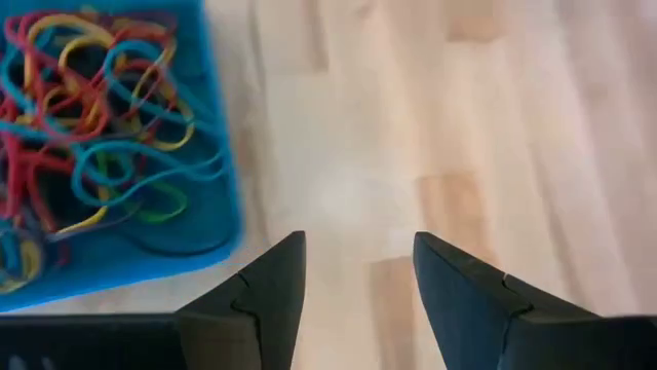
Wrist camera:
Is the distance from the camera to the surface at (23,53) greater than the distance to the surface at (408,36)? -> No
Please tell me the depth of the surface at (565,270) as seen from the camera. Use cm. -> Depth: 21.7 centimetres.
Between the surface at (167,231) and the surface at (567,132), which is further from where the shot was taken? -> The surface at (567,132), I'd say.
Can you measure the surface at (408,36) to the surface at (624,106)? Use cm. -> roughly 16.8 centimetres
How far from the surface at (167,231) is the surface at (565,270)? Use cm. -> Approximately 25.4 centimetres.
So how far away from us is the surface at (299,161) in this picture? Use cm. -> About 21.4 centimetres.
Less than 12 centimetres from the camera: is that where the surface at (624,106) is? -> No
If you measured straight from the surface at (299,161) to the surface at (567,132) with a ruler, what would you get? Use cm. -> Approximately 19.0 centimetres.
